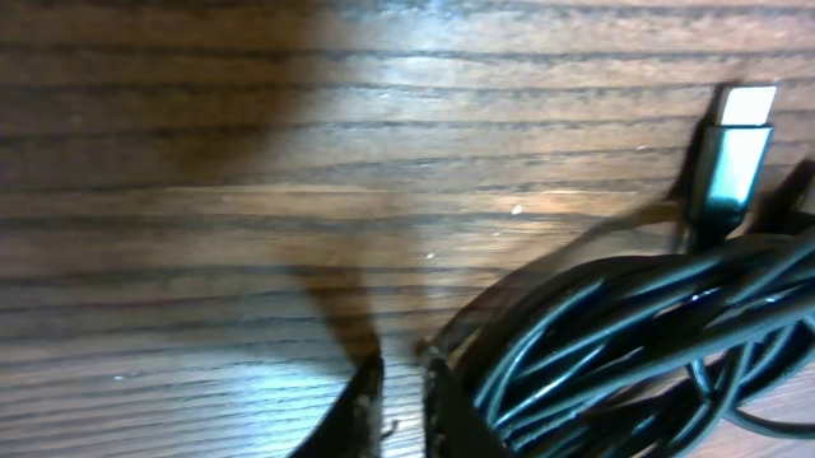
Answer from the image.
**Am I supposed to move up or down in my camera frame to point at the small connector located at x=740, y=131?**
up

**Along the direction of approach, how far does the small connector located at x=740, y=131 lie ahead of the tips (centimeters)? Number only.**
1.5

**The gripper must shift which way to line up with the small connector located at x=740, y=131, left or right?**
right

